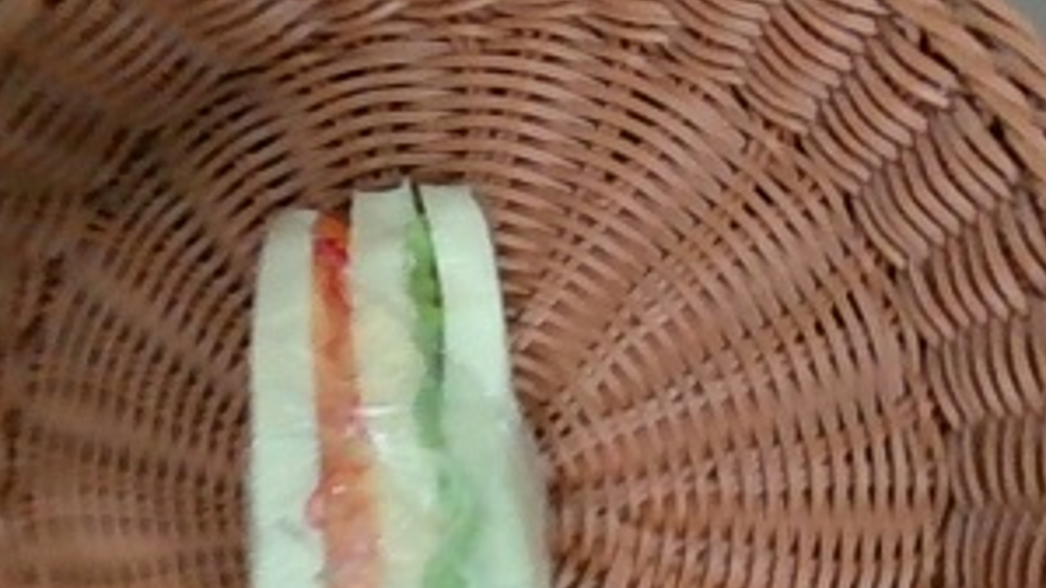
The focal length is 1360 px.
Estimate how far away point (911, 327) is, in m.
0.293
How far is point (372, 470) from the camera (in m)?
0.250
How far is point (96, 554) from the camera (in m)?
0.325
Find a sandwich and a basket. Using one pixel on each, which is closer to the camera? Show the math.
Sandwich: pixel (400, 572), depth ≈ 24.6 cm
Basket: pixel (879, 239), depth ≈ 29.1 cm
Depths: 24.6 < 29.1
Closer to the camera: sandwich
